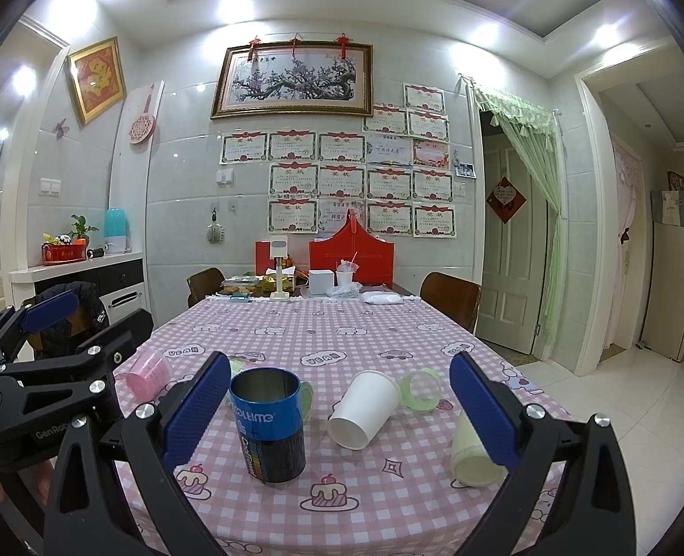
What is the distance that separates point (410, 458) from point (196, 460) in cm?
24.4

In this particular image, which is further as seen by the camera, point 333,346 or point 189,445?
point 333,346

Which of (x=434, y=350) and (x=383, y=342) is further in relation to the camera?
(x=383, y=342)

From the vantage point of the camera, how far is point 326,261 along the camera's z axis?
131.4 centimetres

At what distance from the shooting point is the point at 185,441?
0.221 feet

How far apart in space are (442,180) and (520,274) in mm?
1200

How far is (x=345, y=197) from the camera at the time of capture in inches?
57.56

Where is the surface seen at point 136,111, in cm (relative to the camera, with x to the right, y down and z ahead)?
(-135.2, -109.6, 117.5)

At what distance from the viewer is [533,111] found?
1.41 m

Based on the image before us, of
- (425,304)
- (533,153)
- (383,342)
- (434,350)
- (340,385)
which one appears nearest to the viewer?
(340,385)

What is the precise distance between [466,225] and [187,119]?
1.84 meters

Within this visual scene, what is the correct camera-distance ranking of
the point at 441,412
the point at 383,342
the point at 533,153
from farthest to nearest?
the point at 533,153
the point at 383,342
the point at 441,412

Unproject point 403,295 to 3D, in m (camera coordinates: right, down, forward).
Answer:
(0.237, 0.068, 1.040)

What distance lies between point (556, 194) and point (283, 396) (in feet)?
7.33

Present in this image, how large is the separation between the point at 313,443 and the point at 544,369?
7.270 feet

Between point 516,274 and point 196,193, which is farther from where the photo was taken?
point 516,274

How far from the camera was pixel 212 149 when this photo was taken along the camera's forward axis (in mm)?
1343

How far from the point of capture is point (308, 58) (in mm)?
1275

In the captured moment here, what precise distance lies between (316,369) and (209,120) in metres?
1.56

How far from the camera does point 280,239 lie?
99.5cm

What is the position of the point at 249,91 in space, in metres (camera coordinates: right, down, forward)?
(-0.541, -1.097, 1.288)

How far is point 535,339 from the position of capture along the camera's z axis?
188.7 cm

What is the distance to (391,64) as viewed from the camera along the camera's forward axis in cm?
133.7
